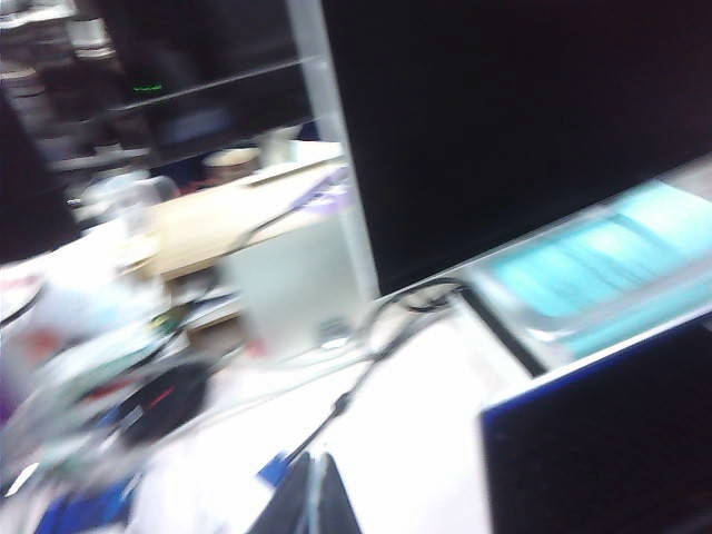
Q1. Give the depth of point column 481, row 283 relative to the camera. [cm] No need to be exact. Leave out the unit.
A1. 50

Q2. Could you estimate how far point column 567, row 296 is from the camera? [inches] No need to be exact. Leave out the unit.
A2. 18

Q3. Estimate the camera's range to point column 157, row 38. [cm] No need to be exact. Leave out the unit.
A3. 59

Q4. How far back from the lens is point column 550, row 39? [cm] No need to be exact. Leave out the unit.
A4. 32

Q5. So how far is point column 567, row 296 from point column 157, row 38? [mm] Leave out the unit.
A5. 535

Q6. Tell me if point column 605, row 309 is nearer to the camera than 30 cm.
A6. no

